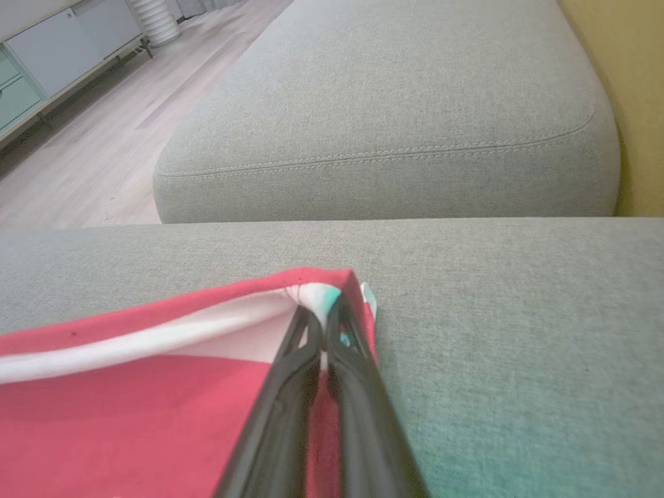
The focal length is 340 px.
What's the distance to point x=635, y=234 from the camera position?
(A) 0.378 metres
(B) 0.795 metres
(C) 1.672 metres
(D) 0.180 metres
D

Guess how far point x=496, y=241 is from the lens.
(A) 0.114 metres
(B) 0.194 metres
B

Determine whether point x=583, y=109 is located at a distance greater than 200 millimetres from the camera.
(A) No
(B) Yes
B

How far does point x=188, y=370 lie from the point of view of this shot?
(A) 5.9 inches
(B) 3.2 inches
A

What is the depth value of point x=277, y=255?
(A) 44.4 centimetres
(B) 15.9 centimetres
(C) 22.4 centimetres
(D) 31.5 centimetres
C

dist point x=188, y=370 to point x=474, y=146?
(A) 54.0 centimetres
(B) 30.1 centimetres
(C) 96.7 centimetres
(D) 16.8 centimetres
B

